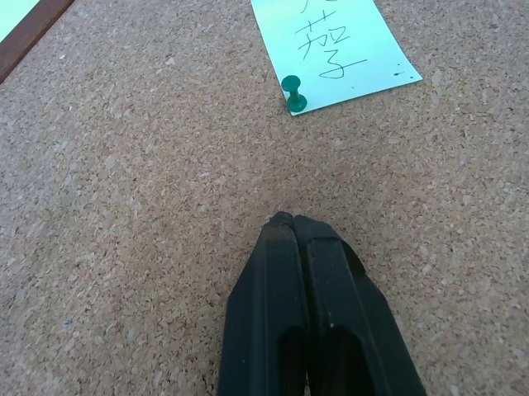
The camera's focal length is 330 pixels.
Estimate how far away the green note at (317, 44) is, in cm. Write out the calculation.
Actual size: about 5.1 cm
Endpoints: (270, 58), (386, 26)
Apparent size = sqrt((386 - 270)^2 + (58 - 26)^2) = 120 px
Depth = focal length * actual size / apparent size = 330 * 5.1 / 120 = 14.0 cm
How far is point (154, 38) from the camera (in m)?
0.15
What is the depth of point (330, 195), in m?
0.11
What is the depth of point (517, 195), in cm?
10.0
